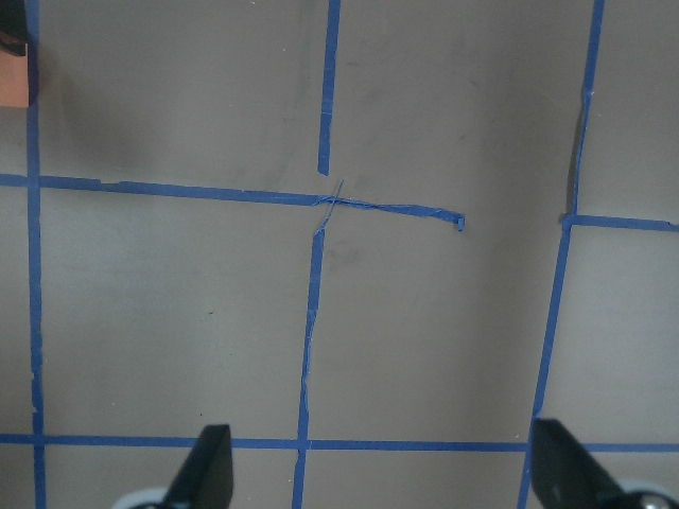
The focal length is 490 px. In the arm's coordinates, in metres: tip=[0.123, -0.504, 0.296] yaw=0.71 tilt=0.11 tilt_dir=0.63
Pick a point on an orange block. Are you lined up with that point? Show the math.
Orange block: pixel (13, 66)
Spot straight below the gripper: (321, 283)
Error right in the image: about -0.237 m
Error up in the image: about 0.186 m
Image right, in the arm's axes = (cos(yaw), sin(yaw)) = (cos(0.71), sin(0.71)) = (0.758, 0.652)
Image up, in the arm's axes = (-sin(yaw), cos(yaw)) = (-0.652, 0.758)
Move = error right * image right + error up * image up = -0.237 * (0.758, 0.652) + 0.186 * (-0.652, 0.758) = (-0.301, -0.014) m
Target = tip + move = (0.123, -0.504) + (-0.301, -0.014) = (-0.178, -0.518) m
Length of the move = sqrt((-0.301)^2 + (-0.014)^2) = 0.301 m
Lined up (within 0.02 m)? 0.301 >= 0.02, so no
